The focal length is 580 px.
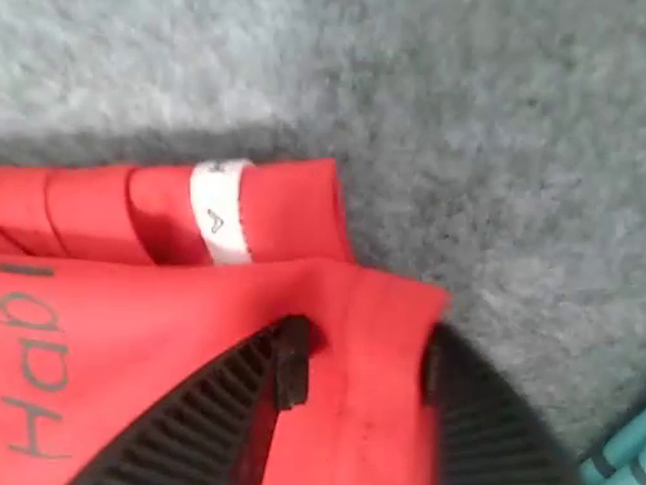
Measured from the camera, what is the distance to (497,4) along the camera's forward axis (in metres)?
0.11

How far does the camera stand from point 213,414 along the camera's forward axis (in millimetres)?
98

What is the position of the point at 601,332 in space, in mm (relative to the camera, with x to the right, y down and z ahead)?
(68, 22, 139)

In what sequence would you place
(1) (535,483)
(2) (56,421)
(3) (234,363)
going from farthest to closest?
(2) (56,421) → (3) (234,363) → (1) (535,483)

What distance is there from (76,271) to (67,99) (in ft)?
0.12

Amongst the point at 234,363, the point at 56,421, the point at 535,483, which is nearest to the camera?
the point at 535,483

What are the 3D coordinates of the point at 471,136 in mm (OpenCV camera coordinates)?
(31, -22, 121)

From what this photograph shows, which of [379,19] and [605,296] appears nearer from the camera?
[379,19]

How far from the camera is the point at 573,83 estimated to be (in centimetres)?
11.5

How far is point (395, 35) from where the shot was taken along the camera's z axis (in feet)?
0.37

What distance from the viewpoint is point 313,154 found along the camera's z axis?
4.93 inches

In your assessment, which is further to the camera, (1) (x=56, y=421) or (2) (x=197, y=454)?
(1) (x=56, y=421)

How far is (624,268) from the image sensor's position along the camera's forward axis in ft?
0.43

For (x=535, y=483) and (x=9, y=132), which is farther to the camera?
(x=9, y=132)

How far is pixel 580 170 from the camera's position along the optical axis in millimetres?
123

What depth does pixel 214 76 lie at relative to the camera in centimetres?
11.9

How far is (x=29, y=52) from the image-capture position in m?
0.12

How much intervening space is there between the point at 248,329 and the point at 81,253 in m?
0.04

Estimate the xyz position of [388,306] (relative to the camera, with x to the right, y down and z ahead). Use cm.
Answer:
(1.3, 1.3, 11.8)

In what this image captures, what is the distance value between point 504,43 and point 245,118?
0.05m

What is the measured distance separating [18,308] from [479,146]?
0.332 feet

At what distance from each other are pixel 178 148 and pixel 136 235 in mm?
21

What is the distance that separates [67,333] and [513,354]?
0.339 feet
